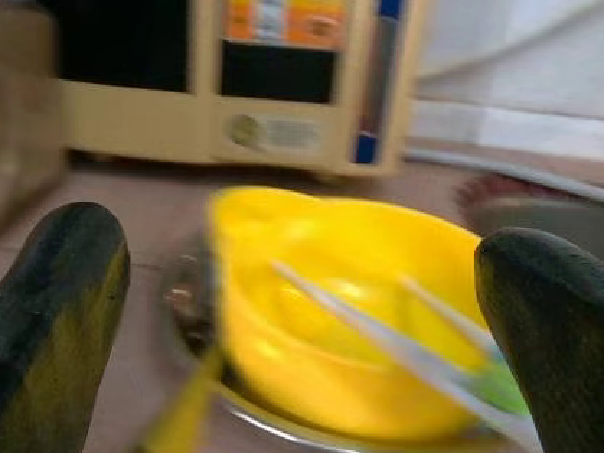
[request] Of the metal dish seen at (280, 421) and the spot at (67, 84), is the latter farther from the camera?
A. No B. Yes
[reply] B. Yes
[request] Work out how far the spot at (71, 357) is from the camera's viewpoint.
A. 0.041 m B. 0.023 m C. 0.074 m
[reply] C. 0.074 m
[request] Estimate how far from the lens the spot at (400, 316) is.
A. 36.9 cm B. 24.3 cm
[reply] B. 24.3 cm
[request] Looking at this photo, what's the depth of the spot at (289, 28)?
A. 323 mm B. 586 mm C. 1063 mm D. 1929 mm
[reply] A. 323 mm
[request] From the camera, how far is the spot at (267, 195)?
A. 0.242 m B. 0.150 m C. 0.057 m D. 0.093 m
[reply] A. 0.242 m
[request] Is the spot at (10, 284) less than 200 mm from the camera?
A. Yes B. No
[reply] A. Yes
